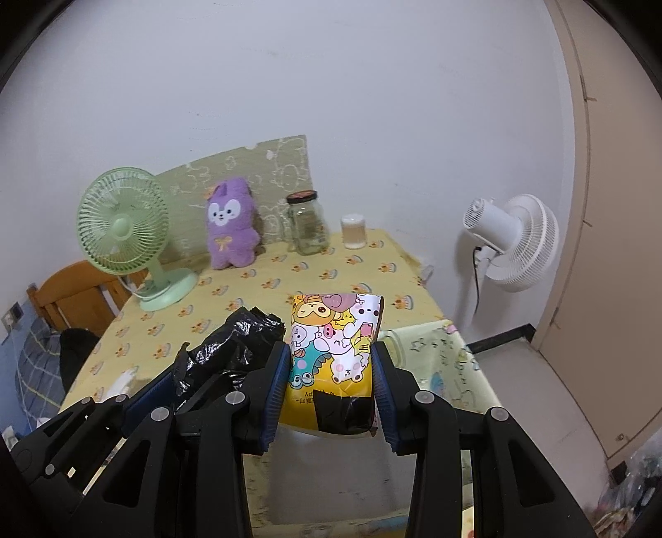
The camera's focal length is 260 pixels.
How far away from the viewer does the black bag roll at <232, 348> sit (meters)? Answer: ~0.127 meters
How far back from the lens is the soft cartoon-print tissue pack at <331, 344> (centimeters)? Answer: ~11.7 centimeters
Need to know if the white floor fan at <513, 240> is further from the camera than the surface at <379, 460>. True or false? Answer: true
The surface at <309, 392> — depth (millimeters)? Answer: ~104 millimeters
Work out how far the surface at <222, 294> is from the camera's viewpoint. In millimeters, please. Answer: ~494 millimeters
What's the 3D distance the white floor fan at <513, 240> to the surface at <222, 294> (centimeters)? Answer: ~71.2 centimeters
